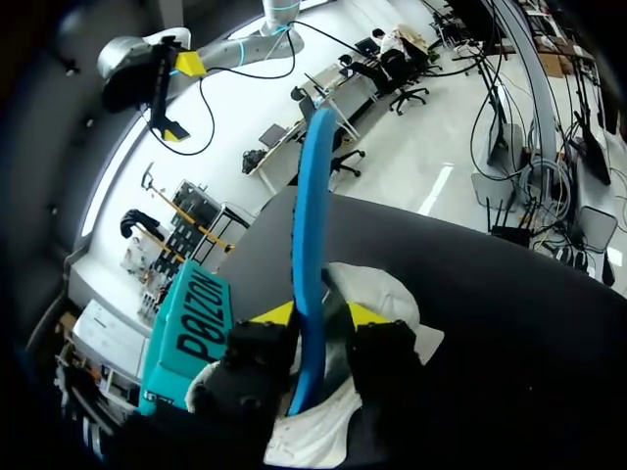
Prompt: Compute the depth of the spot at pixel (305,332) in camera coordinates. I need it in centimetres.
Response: Its depth is about 9.9 centimetres.

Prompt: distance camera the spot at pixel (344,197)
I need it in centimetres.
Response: Depth: 42.9 centimetres.

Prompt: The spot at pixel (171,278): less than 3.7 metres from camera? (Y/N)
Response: Y.

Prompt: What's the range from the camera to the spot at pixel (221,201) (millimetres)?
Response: Looks like 2956 millimetres.

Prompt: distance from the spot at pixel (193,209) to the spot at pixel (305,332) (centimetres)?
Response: About 292.8 centimetres.

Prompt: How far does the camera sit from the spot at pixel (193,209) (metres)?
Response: About 2.461 metres.

